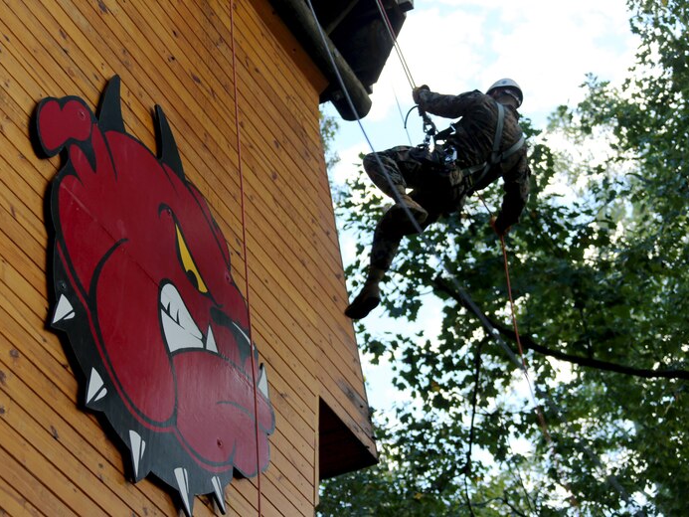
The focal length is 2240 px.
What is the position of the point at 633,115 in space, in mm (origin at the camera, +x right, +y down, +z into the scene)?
(4295, -2118, 33333)

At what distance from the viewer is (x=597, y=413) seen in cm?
3233

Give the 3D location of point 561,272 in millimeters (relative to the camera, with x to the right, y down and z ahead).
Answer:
(2691, 179, 27872)

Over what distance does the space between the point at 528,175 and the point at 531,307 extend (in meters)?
12.6

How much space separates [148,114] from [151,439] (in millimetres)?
3065

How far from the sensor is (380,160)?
15.1m

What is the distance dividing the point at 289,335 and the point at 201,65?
2001 millimetres

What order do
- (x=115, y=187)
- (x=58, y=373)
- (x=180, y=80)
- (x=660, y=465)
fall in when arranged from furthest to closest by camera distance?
(x=660, y=465) → (x=180, y=80) → (x=115, y=187) → (x=58, y=373)

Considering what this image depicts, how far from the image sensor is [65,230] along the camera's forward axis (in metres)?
10.5

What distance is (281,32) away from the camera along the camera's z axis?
18966 mm

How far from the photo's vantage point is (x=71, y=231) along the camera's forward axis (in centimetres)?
1059

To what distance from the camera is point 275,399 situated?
13.8 meters

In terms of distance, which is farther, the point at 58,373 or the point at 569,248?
the point at 569,248

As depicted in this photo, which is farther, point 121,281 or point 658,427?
point 658,427

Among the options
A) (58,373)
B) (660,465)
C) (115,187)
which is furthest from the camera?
(660,465)

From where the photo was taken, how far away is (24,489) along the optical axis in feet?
28.8

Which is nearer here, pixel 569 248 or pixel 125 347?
pixel 125 347

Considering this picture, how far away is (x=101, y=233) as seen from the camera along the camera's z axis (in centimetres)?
1107

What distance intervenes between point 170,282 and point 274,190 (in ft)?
14.1

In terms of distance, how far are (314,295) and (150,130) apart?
3.38 metres

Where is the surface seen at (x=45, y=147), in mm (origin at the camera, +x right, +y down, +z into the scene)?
(-1429, -529, 10704)

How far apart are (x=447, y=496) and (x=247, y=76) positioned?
511 inches

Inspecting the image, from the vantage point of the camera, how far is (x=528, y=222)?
2890 cm
